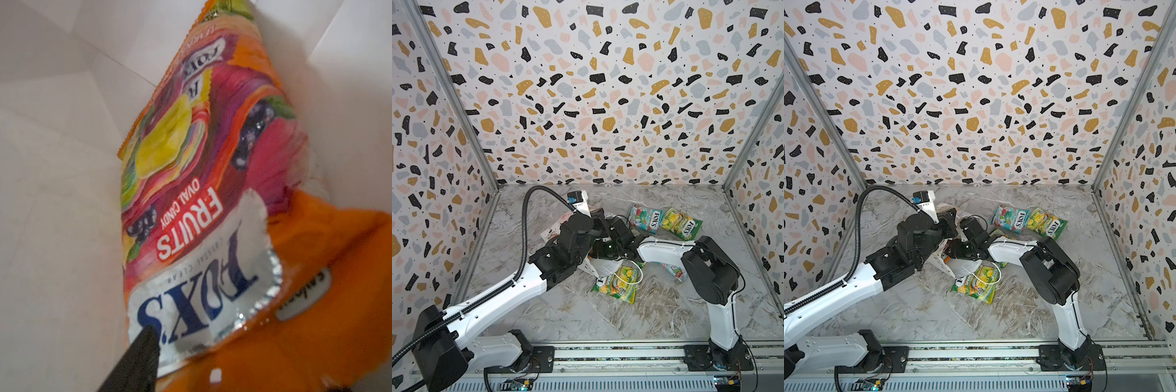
**How far are the tips of the gripper jaws from the orange packet near 198,197 in inches?**
2 in

